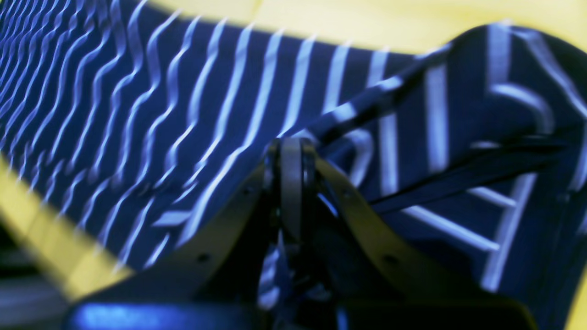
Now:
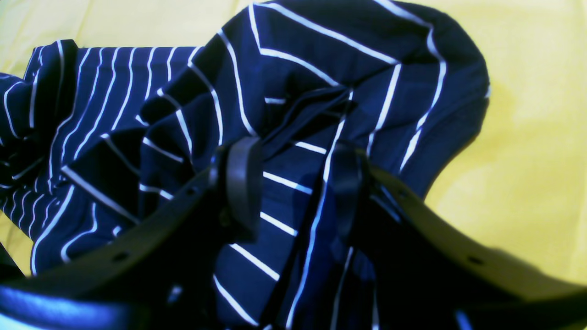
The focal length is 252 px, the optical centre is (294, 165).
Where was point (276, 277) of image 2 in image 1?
hidden
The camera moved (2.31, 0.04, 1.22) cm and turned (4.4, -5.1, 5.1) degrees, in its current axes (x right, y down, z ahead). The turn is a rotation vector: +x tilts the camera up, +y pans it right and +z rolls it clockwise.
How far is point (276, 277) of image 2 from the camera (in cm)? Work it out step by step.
Match in image 1: hidden, so can't triangulate
Depth by eye ≈ 14.3 cm
